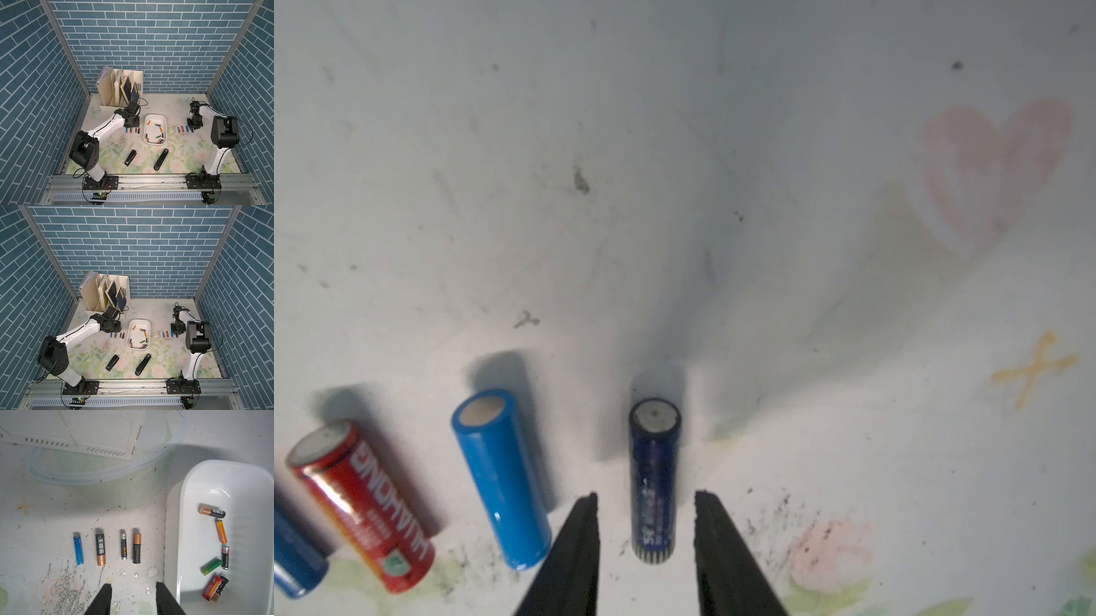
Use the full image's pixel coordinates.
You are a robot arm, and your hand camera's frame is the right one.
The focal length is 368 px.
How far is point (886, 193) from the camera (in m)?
0.081
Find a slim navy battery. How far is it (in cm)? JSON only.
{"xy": [653, 478], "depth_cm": 9.4}
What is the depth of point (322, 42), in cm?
6.0
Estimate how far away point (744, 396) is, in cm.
10.0
